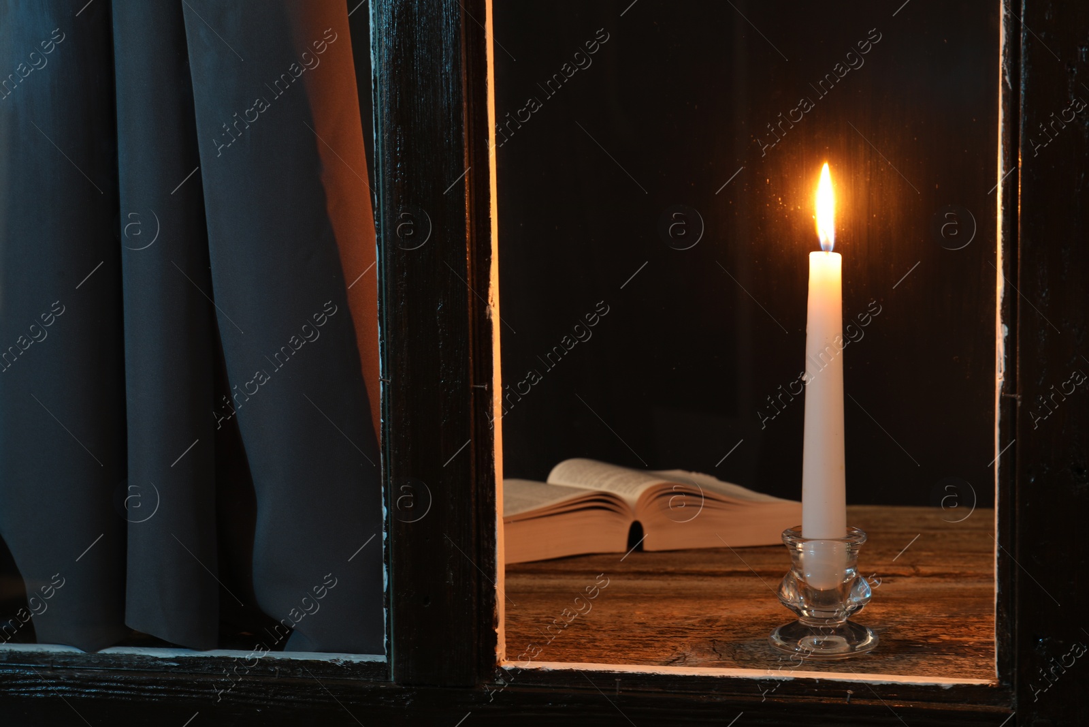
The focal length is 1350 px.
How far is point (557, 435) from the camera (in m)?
1.113
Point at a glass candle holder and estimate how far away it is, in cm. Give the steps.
Location: (823, 597)
Edges: (823, 539), (825, 659)
Span in the image = √((825 - 823)² + (659 - 539)²) = 120 px
Physical span ≈ 6.3 cm
Distance = focal length × physical span / span in the image = 1350 × 6.3 / 120 = 70.9 cm
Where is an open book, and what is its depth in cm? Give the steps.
Location: (627, 501)
Edges: (504, 512), (800, 512)
Span in the image = 800 - 504 = 296 px
Physical span ≈ 20.8 cm
Distance = focal length × physical span / span in the image = 1350 × 20.8 / 296 = 94.9 cm
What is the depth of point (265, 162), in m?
0.744
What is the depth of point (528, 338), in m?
1.090
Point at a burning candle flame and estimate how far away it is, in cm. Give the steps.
Location: (825, 210)
Edges: (825, 163), (827, 252)
Span in the image = √((827 - 825)² + (252 - 163)²) = 89 px
Physical span ≈ 4.8 cm
Distance = focal length × physical span / span in the image = 1350 × 4.8 / 89 = 72.8 cm
